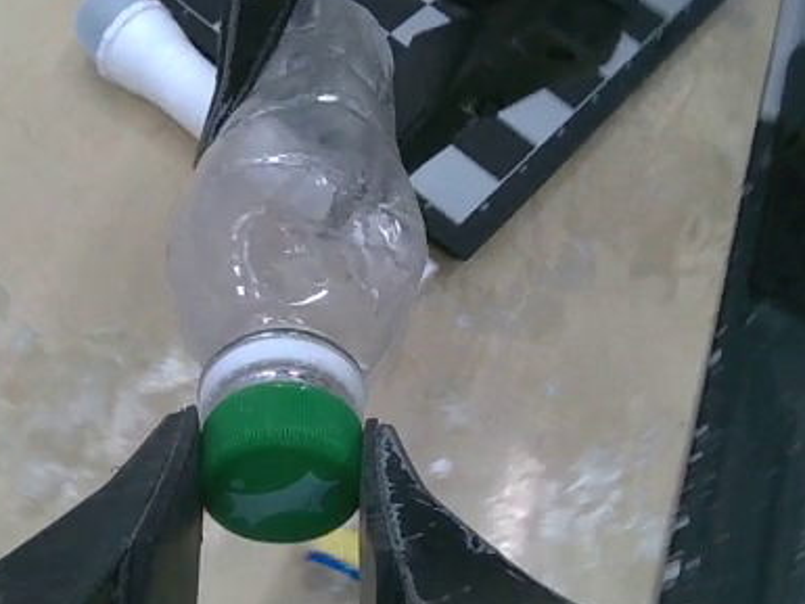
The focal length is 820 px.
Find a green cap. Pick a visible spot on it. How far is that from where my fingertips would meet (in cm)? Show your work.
Where the fingertips would meet: pixel (279, 436), depth ≈ 14.8 cm
Green cap: pixel (281, 442), depth ≈ 13.4 cm
Forward = object depth − fingertip depth = 13.4 − 14.8 = -1.4 cm
Right of the fingertips ≈ 0.1 cm
Down from the fingertips ≈ -0.1 cm
Distance = √(forward² + right² + down²) = √((-1.4)² + 0.1² + (-0.1)²) = 1.4 cm
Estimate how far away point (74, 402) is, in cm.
36.8
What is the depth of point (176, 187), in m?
0.426
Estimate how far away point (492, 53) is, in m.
0.206
